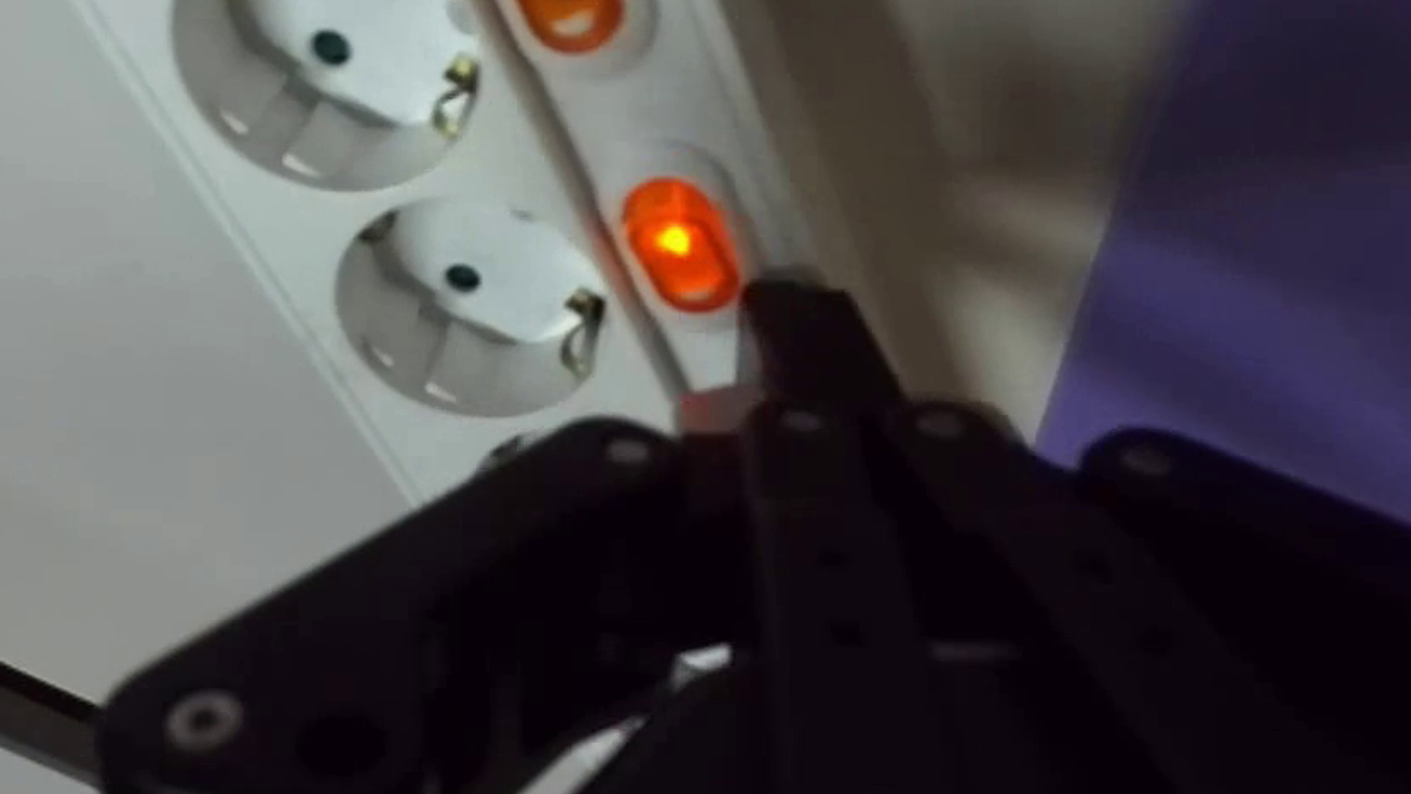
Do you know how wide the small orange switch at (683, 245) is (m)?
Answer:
0.013 m
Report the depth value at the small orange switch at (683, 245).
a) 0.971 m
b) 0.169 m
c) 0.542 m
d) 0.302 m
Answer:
b
